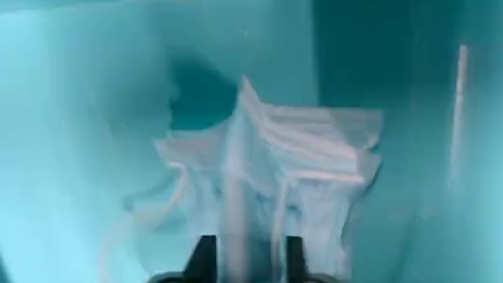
1. how far sideways is the used mask @ (x=300, y=159) from the tool tip
Answer in a sentence.
Measured sideways from the fingers, the position of the used mask @ (x=300, y=159) is 2.1 cm right.
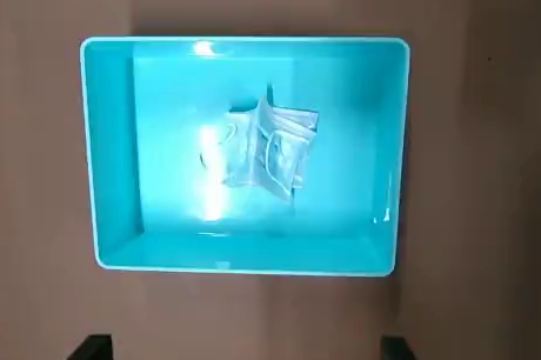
2. how far sideways is the blue box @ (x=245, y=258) from the tool tip
Answer in a sentence.
Measured sideways from the fingers, the position of the blue box is 3.0 cm left.
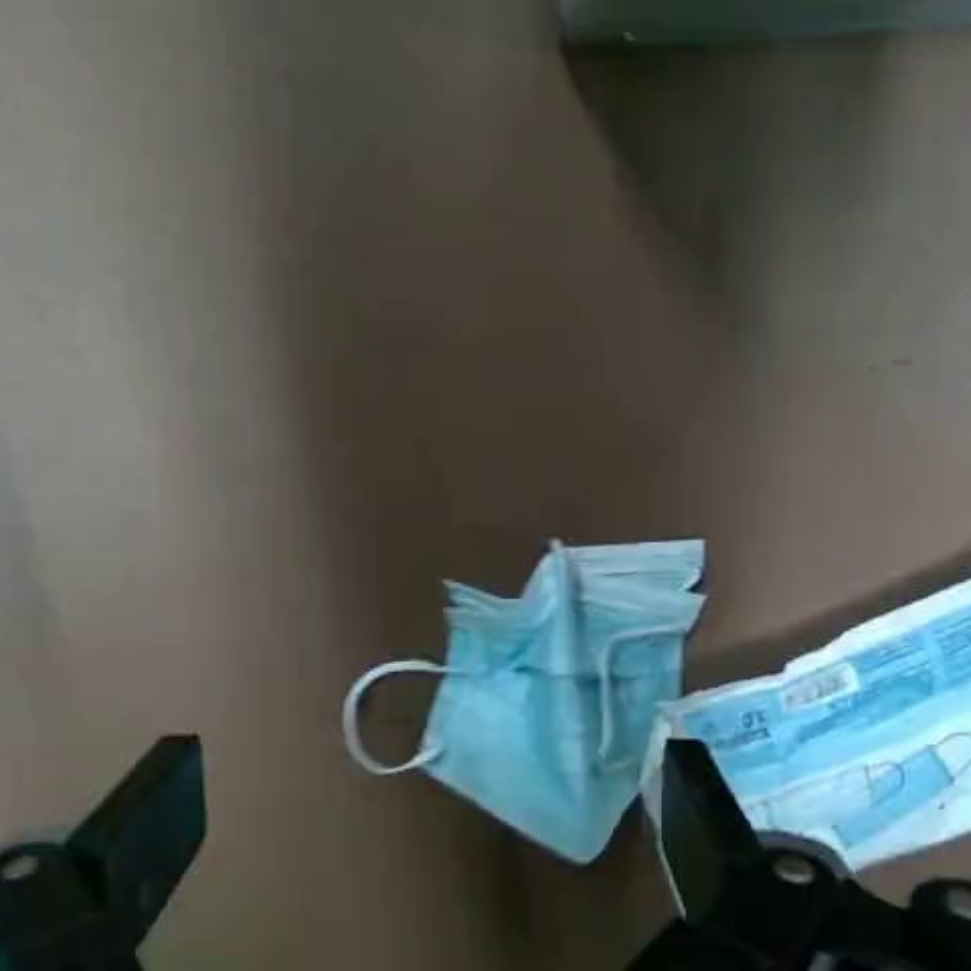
3. how far sideways is the used mask from the tool tip
Answer in a sentence.
Measured sideways from the fingers, the position of the used mask is 3.6 cm right.
